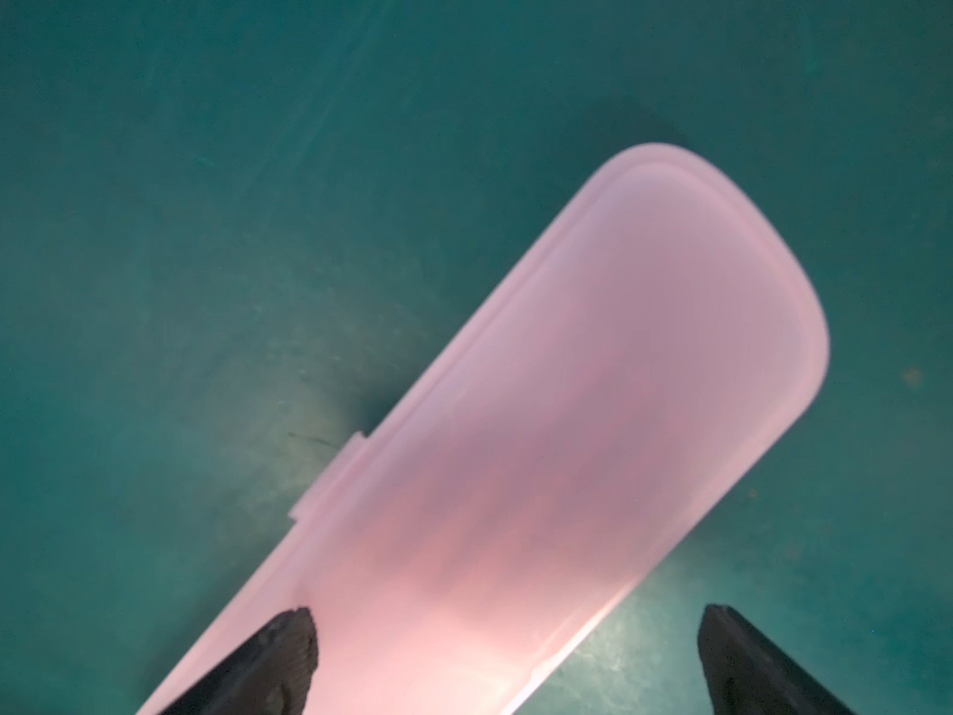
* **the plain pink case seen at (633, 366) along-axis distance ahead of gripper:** 0.034 metres.
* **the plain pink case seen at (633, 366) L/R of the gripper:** Right.
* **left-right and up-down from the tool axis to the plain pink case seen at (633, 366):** Right 0.033 metres / up 0.045 metres.
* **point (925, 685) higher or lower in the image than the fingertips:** Lower.
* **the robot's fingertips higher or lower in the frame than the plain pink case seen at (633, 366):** Lower.
